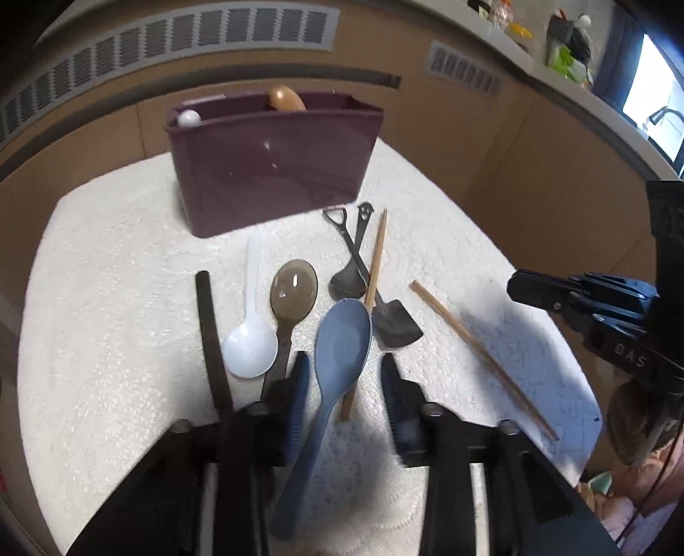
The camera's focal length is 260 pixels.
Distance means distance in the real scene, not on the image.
straight-line distance the spot at pixel (419, 71) to the spot at pixel (254, 93): 0.367 m.
the spot at pixel (419, 71) z distance from camera: 0.358 m.
the spot at pixel (346, 104) or the spot at pixel (254, 93) farther away: The spot at pixel (346, 104).
depth to the spot at pixel (326, 378): 0.155 m.
viewer distance to the spot at pixel (546, 189): 0.518 m.
distance camera to the spot at pixel (458, 290): 0.232 m.
camera range to the spot at pixel (438, 194): 0.334 m.
the spot at pixel (346, 104) / the spot at pixel (326, 378) distance: 0.268 m.
